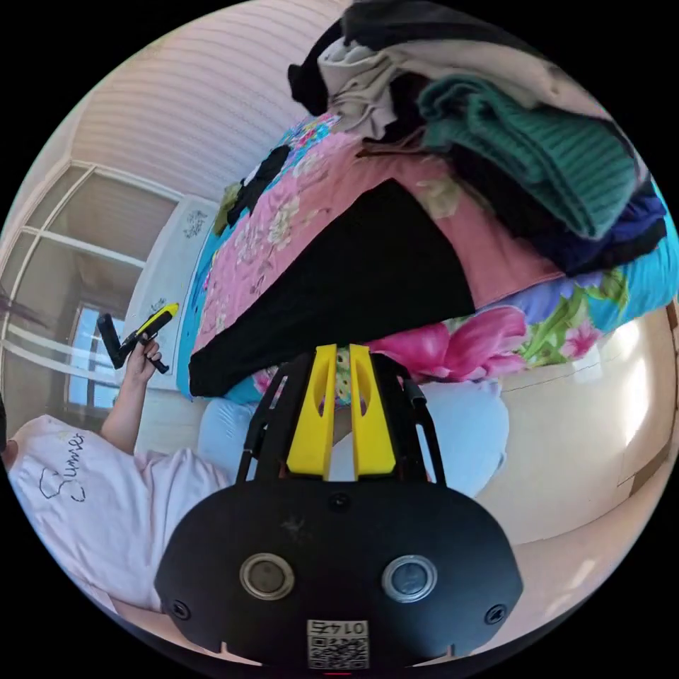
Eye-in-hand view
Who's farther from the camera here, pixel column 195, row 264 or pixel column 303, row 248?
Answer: Pixel column 195, row 264
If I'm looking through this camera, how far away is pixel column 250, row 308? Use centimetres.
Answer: 50.7 cm
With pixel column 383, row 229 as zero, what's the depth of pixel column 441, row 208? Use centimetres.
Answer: -5.9 cm
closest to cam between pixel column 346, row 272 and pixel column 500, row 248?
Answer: Pixel column 500, row 248
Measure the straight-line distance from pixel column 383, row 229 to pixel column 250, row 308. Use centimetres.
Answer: 39.7 cm
